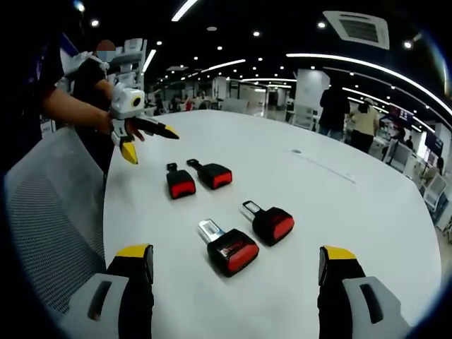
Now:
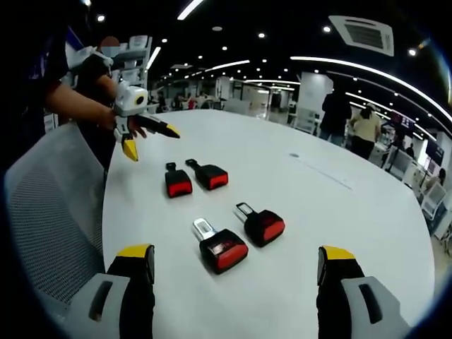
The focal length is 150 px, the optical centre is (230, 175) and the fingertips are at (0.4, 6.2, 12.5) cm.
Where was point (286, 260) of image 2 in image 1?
[297, 258]
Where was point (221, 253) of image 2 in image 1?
[231, 254]
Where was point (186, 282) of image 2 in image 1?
[195, 286]
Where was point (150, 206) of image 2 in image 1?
[152, 208]
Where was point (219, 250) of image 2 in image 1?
[229, 251]
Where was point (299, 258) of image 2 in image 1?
[310, 255]
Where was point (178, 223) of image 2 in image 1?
[182, 225]
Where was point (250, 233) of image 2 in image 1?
[259, 232]
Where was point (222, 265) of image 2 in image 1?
[233, 268]
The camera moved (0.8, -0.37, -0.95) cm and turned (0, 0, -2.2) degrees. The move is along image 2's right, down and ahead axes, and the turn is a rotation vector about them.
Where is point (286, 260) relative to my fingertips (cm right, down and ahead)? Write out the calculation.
Match in image 1: (297, 258)
Lens distortion: too large to triangulate
Estimated depth ≈ 17.8 cm
Right of the camera ≈ 8.0 cm
Down from the camera ≈ 12.1 cm
From the fingertips = (right, down, depth) - fingertips = (8.0, 12.1, 17.8) - (0.4, 6.2, 12.5) = (7.6, 5.9, 5.3) cm
Between the fingers? no
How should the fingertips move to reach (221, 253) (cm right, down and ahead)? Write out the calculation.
Match in image 1: (231, 254)
Lens distortion: small
Corrected for the turn = (231, 254) rotated by (0, 0, 2.2) degrees = (228, 254)
Parallax in x = 228 - 221 = 7 px, too small to triangulate
Estimated depth ≈ 15.7 cm
Right of the camera ≈ -1.0 cm
Down from the camera ≈ 9.0 cm
From the fingertips = (right, down, depth) - fingertips = (-1.0, 9.0, 15.7) - (0.4, 6.2, 12.5) = (-1.4, 2.8, 3.2) cm
Between the fingers? no
